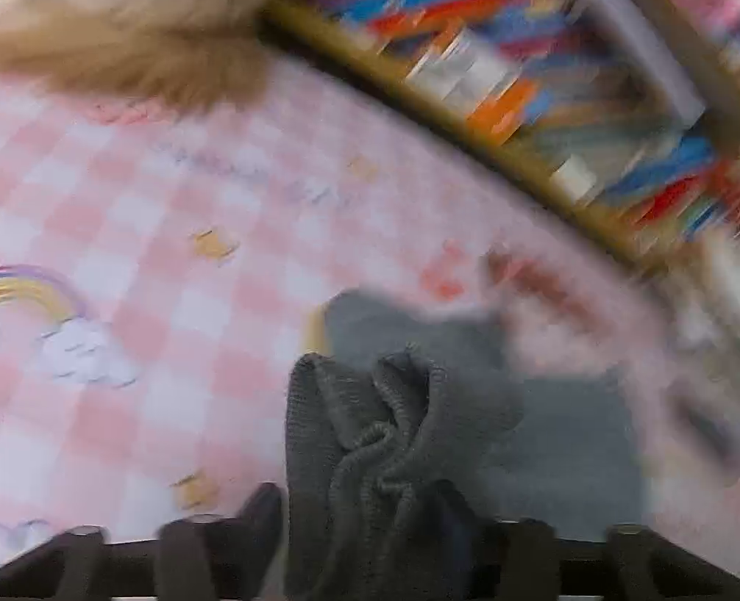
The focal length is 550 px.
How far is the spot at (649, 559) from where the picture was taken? roughly 7.6 cm
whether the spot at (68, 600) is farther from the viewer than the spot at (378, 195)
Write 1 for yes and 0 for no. 0
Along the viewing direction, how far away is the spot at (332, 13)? roughly 58.2 cm
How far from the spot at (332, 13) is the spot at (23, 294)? roughly 51.8 cm
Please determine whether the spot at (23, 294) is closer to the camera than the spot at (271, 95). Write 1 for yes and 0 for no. 1
